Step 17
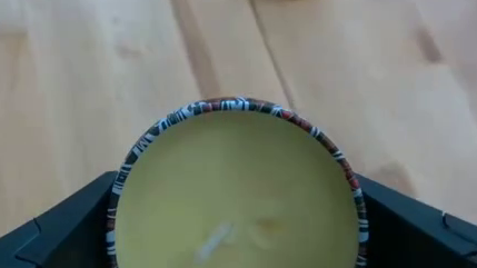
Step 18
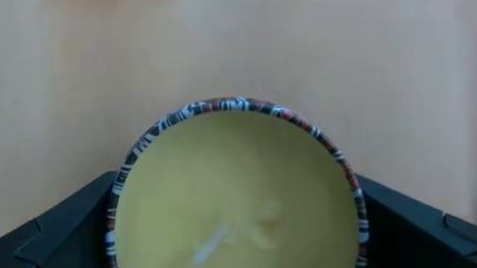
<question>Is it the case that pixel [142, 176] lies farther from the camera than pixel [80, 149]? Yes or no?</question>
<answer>no</answer>
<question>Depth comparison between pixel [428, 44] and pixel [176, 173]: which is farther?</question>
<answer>pixel [428, 44]</answer>
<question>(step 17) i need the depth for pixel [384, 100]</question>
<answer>0.200 metres</answer>
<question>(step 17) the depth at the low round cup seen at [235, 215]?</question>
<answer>0.089 metres</answer>
